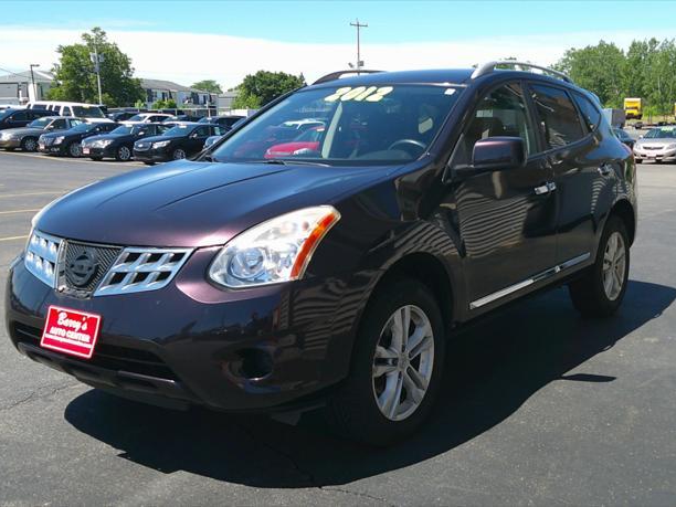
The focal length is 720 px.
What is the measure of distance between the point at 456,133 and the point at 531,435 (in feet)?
5.21

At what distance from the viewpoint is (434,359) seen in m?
3.55

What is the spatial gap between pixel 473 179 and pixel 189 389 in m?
1.88

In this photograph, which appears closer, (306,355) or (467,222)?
(306,355)

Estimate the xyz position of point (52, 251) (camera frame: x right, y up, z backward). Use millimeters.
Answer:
(-1255, 10, -3164)

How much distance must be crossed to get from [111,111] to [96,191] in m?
58.2

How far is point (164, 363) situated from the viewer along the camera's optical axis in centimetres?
279

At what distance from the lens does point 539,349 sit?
16.2ft

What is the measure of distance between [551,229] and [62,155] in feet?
91.1

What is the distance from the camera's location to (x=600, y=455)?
3363 mm

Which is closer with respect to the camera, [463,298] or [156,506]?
[156,506]

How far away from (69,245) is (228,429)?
1.20m

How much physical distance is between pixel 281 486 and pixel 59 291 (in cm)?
124

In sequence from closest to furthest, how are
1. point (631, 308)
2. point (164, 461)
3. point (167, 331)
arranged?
point (167, 331), point (164, 461), point (631, 308)

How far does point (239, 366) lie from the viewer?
2.78 meters

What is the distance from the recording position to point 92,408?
151 inches

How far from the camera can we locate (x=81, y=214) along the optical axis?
3.24 meters

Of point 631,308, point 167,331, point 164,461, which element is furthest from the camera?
point 631,308

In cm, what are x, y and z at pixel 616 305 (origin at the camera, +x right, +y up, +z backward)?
(223, -41, -578)

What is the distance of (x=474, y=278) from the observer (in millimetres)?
3786

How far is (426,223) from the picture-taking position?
135 inches

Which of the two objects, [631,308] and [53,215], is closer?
[53,215]

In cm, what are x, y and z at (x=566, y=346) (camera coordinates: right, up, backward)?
(158, -64, -501)
